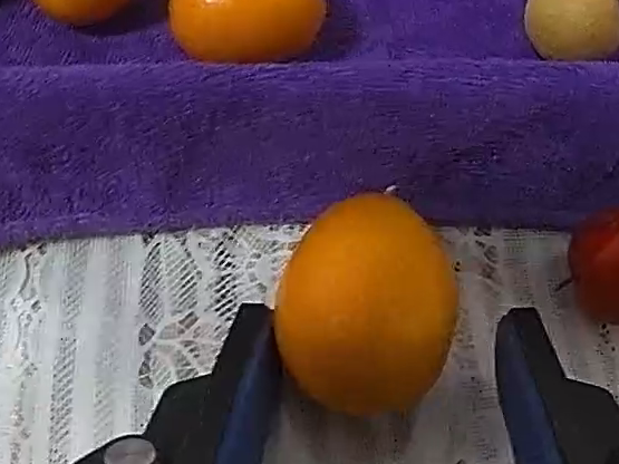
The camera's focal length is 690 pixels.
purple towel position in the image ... <399, 92>
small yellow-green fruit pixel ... <571, 16>
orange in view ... Yes.
